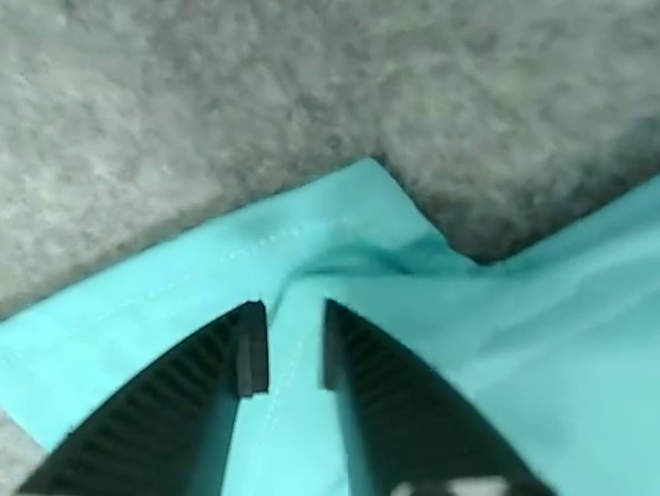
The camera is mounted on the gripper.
camera range to the spot at (525,16) (millimetres): 121
Euclidean distance the spot at (158,282) to the spot at (449,463) (millimetres): 86
measured depth of the spot at (462,167) (millimetres): 136
far object the spot at (158,282) vs the spot at (478,28): spot at (158,282)
